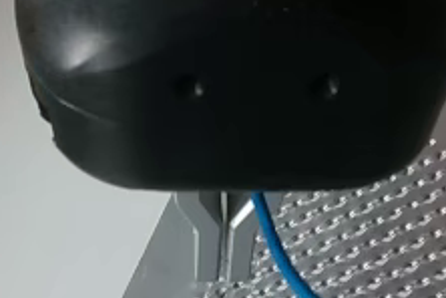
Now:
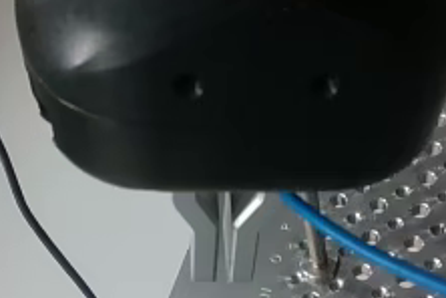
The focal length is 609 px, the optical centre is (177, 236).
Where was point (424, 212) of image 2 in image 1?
out of view
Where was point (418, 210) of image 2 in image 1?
out of view
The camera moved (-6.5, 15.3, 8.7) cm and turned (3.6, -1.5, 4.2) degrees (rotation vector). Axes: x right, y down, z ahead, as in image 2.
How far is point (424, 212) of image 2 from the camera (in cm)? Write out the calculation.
Match in image 1: out of view, so can't triangulate
Depth by eye ≈ 30.6 cm
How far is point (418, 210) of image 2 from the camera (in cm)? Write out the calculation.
Match in image 1: out of view, so can't triangulate
Depth by eye ≈ 30.8 cm
